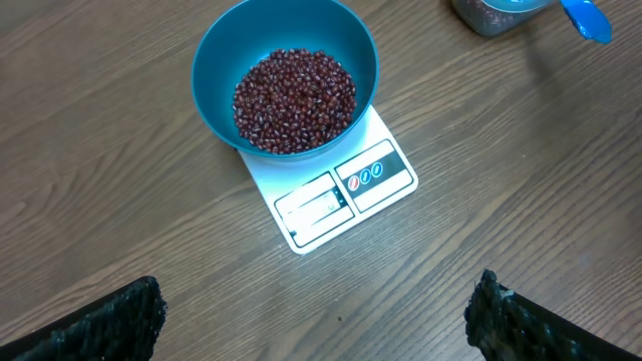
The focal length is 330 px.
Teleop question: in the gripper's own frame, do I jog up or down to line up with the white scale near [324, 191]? down
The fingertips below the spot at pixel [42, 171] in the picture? yes
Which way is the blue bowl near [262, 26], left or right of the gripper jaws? left
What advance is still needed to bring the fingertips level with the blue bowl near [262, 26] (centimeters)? 29.7 centimeters
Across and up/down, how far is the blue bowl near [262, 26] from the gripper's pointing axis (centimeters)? 6.2 centimeters left / 6.9 centimeters up
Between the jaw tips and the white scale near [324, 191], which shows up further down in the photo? the jaw tips
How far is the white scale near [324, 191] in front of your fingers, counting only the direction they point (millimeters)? 232 millimeters
